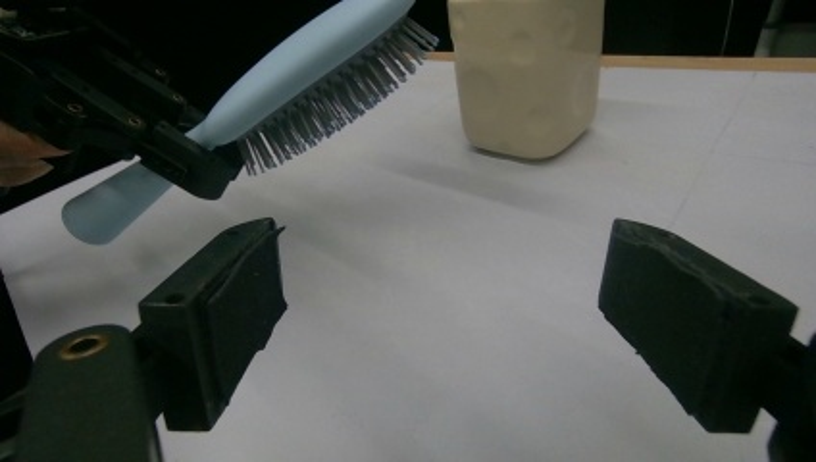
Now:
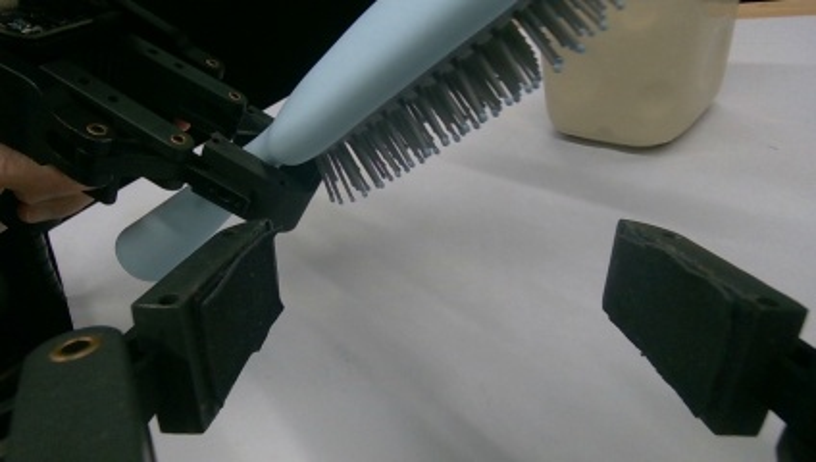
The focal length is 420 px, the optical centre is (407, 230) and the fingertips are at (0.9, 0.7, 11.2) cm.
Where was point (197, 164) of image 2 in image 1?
[147, 141]
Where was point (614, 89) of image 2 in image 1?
[509, 111]
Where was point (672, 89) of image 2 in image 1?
[552, 113]
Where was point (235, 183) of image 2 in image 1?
[176, 158]
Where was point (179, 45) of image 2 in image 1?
[136, 56]
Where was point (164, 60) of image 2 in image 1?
[123, 66]
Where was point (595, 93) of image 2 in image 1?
[496, 113]
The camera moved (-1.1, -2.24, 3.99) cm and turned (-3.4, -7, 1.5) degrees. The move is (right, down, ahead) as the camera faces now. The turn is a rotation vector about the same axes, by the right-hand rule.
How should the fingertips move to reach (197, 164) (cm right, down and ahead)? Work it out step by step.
Same point in image 1: (147, 141)
Lens distortion: small
Corrected for the turn = (147, 141) rotated by (3.4, 7, -1.5) degrees = (208, 127)
Shift in y = 127 - 164 = -37 px
Pixels from centre = 127 - 230 = -103 px
Depth = (focal length × move down - pixels from centre × move ahead) / shift = (420 × (-2.24) - (-103) × 3.99) / (-37) = (-940.8 - (-410.97)) / (-37) = -529.83 / (-37) = 14.3 cm
Right of the camera = (x - centre x) × depth / focal length = (197 - 407) × 14.3 / 420 = -7.2 cm
Down from the camera = (y - centre y) × depth / focal length = (164 - 230) × 14.3 / 420 = -2.2 cm
Offset = (right, down, depth) - fingertips = (-7.2, -2.2, 14.3) - (0.9, 0.7, 11.2) = (-8.1, -2.9, 3.1) cm
Would the fingertips close on that exact spot? no
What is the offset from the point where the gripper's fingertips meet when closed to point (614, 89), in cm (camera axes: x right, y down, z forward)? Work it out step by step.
Same point in image 1: (509, 111)
Lens distortion: small
Corrected for the turn = (509, 111) rotated by (3.4, 7, -1.5) degrees = (564, 75)
Shift in x = 564 - 614 = -50 px
Pixels from centre = 564 - 407 = 157 px
Depth = (focal length × move right - pixels from centre × move ahead) / shift = (420 × (-1.1) - 157 × 3.99) / (-50) = (-462 - 626.43) / (-50) = -1088.43 / (-50) = 21.8 cm
Right of the camera ≈ 10.9 cm
Down from the camera ≈ -7.4 cm
Offset = (right, down, depth) - fingertips = (10.9, -7.4, 21.8) - (0.9, 0.7, 11.2) = (10.0, -8.1, 10.6) cm
Would the fingertips close on that exact spot? no
